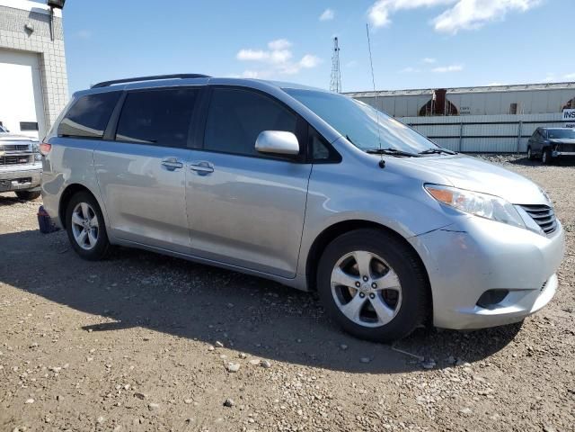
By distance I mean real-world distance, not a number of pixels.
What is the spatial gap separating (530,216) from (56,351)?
10.4 ft

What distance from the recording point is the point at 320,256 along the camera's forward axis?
353cm

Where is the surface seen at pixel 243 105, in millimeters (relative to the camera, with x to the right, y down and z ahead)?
(-353, -892, 3896)

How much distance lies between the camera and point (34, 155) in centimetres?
917

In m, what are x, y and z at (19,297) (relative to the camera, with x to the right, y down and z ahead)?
(-2.29, 0.69, 4.11)

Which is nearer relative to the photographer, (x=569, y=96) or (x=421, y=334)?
(x=421, y=334)

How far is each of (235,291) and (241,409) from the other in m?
1.78

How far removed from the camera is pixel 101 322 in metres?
3.58

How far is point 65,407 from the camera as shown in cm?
250

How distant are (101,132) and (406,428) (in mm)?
3981

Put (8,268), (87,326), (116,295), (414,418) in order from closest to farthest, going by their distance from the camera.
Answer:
1. (414,418)
2. (87,326)
3. (116,295)
4. (8,268)

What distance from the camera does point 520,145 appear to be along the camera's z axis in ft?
81.7

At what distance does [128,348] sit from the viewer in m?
3.15

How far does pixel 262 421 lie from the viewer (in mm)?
2404

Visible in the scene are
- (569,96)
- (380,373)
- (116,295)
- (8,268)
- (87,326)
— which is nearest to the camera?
(380,373)

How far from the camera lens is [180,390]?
2670 mm

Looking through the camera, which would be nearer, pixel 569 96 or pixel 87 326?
pixel 87 326

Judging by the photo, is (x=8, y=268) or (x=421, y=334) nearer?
(x=421, y=334)

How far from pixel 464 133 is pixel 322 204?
24.5 metres

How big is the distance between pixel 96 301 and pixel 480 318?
117 inches

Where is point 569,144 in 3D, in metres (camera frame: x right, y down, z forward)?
(10.86, -2.76, 18.55)

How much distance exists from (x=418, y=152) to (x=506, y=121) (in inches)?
946

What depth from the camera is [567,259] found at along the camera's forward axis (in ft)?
17.0
